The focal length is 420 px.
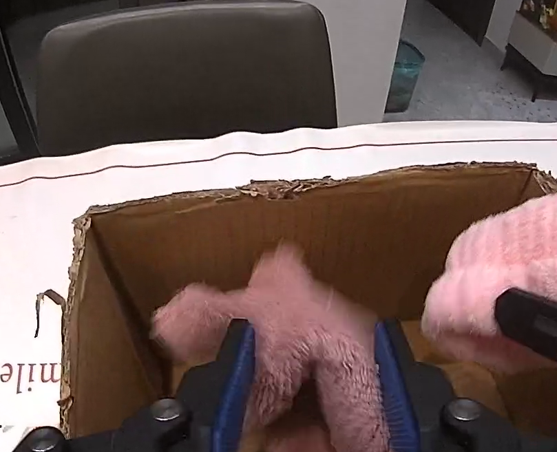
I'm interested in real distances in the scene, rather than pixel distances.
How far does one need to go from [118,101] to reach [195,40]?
0.381 feet

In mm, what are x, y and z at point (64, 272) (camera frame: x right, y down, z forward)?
(-183, 40, 327)

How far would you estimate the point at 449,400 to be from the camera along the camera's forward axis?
0.081 metres

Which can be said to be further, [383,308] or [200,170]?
[200,170]

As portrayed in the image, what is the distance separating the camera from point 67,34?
42.5cm

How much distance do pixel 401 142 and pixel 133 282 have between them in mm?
343

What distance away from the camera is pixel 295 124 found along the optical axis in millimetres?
510

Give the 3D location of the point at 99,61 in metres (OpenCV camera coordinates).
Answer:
(-0.215, -0.192, 0.443)

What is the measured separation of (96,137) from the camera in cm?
47.8

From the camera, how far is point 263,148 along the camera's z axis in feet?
1.413

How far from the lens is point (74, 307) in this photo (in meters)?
0.139

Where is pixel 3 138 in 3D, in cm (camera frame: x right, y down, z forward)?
(-111.4, -34.4, 142.0)

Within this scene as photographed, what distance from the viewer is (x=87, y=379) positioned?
0.435 ft

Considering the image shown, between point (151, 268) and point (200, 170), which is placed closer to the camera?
point (151, 268)

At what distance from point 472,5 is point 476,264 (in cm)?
296.6

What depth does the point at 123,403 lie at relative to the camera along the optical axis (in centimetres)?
16.6

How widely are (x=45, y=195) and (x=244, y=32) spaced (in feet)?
0.935

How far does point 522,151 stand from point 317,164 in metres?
0.264

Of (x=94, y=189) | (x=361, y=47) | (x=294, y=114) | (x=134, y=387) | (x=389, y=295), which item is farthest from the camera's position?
(x=361, y=47)

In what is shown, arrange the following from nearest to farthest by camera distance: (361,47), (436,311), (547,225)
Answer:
1. (547,225)
2. (436,311)
3. (361,47)

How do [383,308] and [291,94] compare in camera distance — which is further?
[291,94]

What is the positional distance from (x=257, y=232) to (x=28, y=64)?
8.450 ft

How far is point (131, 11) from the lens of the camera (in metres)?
0.443
